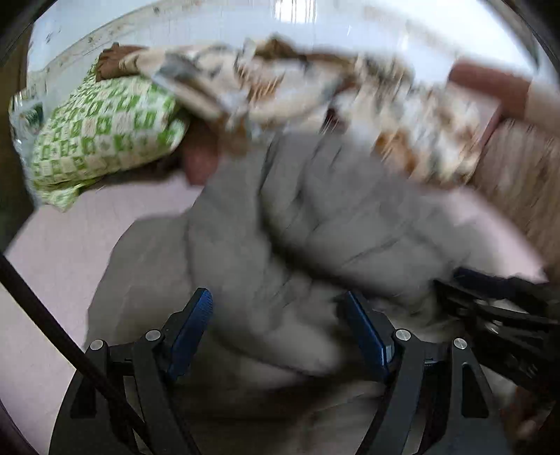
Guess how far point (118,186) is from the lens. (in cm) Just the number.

37.5

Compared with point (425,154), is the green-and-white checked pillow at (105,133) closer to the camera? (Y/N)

Y

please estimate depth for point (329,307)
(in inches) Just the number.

4.8

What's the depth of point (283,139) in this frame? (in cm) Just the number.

19.6

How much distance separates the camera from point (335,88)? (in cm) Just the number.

36.8

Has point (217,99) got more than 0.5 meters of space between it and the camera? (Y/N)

N

